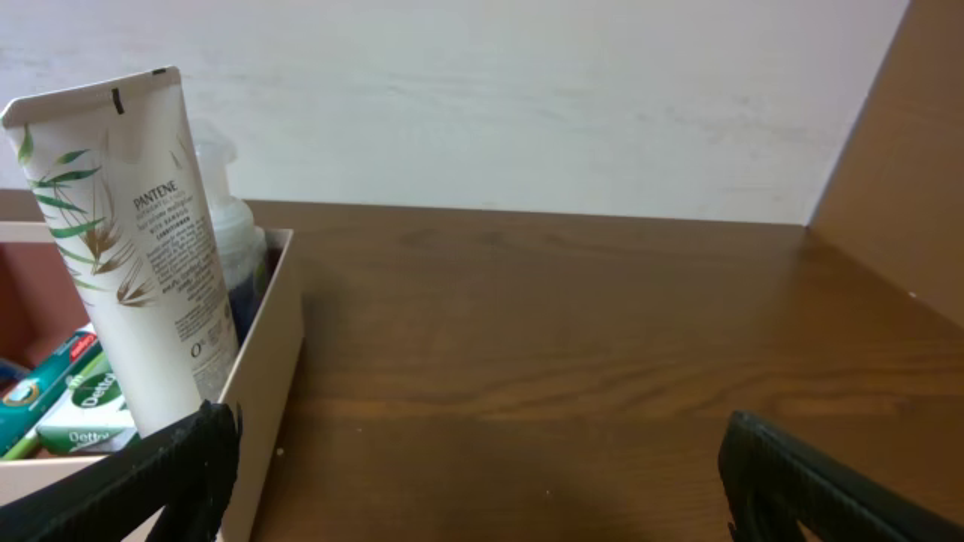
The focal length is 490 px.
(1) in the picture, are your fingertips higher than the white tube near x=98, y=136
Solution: No.
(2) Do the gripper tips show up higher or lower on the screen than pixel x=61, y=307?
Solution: Lower.
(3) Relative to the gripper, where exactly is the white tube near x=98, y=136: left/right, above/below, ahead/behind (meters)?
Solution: 0.125 m to the left / 0.045 m up / 0.090 m forward.
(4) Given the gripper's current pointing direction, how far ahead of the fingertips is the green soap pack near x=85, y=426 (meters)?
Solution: 0.127 m.
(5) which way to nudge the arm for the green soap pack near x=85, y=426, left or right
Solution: Left.
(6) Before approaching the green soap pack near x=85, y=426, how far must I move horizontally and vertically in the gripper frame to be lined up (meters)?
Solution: 0.211 m to the left / 0.114 m down.
